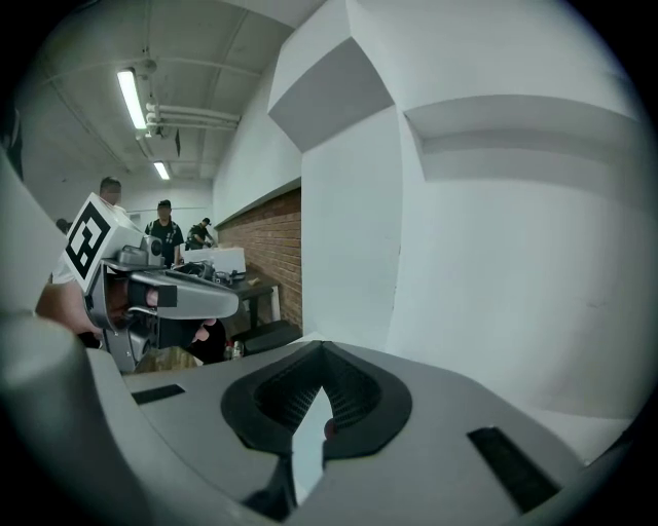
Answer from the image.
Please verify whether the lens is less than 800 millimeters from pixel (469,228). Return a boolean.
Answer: true
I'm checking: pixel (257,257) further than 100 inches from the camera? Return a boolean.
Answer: false
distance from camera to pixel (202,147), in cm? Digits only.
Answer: 226.6
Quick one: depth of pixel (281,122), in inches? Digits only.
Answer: 17.5
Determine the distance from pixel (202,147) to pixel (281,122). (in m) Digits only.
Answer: 3.665
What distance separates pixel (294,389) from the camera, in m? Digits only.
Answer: 0.071
